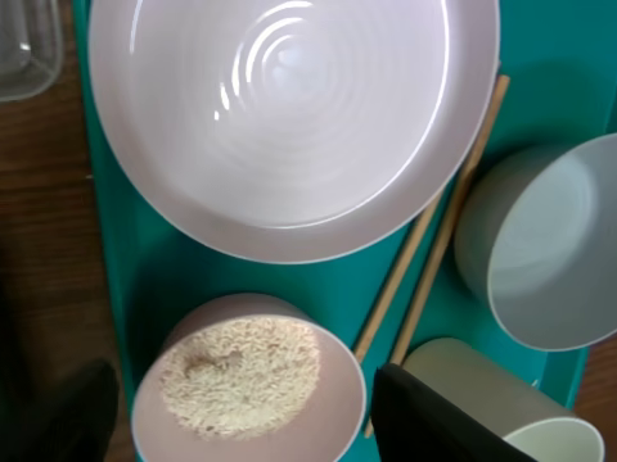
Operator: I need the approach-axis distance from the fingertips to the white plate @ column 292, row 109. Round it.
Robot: Approx. 14 centimetres
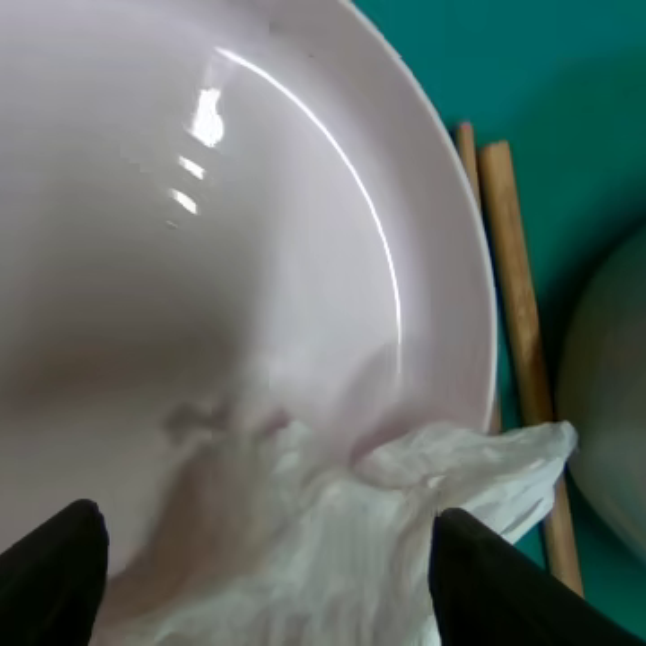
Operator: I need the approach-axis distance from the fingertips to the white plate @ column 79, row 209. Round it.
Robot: Approx. 5 centimetres
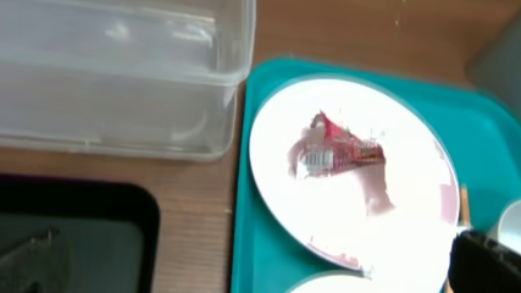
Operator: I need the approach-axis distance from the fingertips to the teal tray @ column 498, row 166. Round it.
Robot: Approx. 26 centimetres
